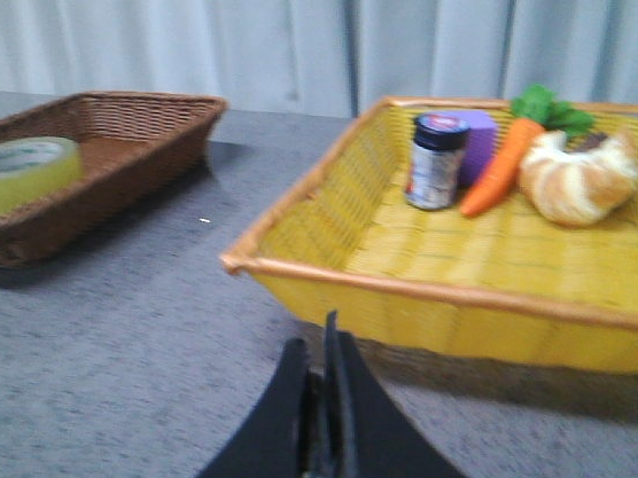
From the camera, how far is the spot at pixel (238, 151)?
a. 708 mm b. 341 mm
a.
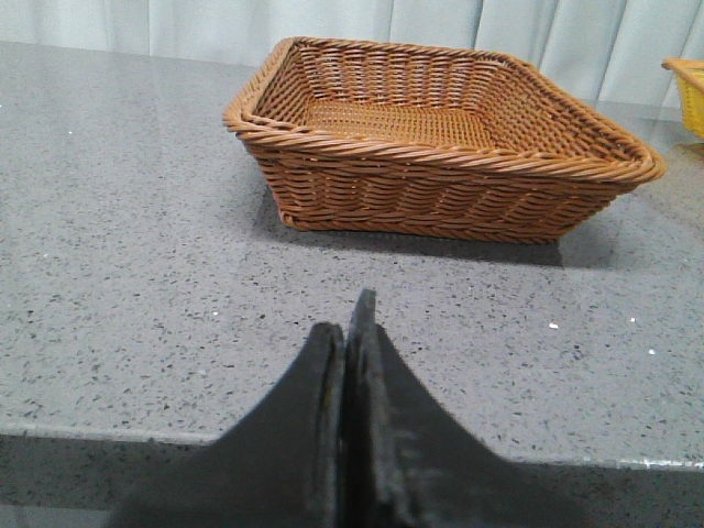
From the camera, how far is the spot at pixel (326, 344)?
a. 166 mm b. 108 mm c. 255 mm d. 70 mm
b.
